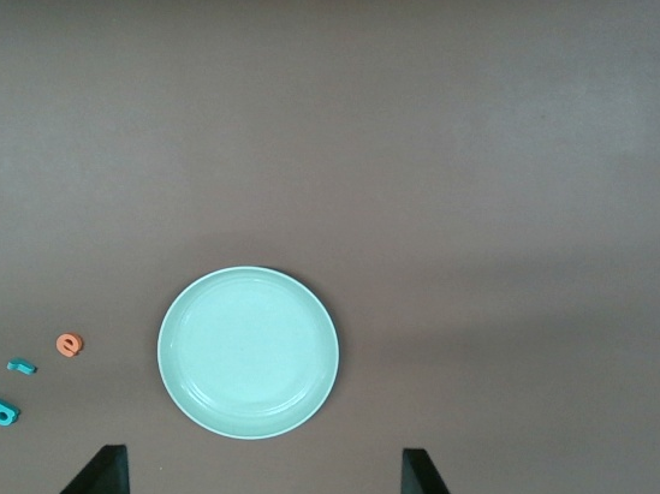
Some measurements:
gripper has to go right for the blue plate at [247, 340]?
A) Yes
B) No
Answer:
B) No
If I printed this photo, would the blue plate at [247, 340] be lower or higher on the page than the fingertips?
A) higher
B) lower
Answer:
A) higher
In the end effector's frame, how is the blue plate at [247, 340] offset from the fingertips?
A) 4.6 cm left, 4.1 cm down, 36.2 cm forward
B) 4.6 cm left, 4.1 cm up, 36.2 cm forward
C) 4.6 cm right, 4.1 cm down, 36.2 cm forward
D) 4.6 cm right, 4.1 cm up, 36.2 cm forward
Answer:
A) 4.6 cm left, 4.1 cm down, 36.2 cm forward
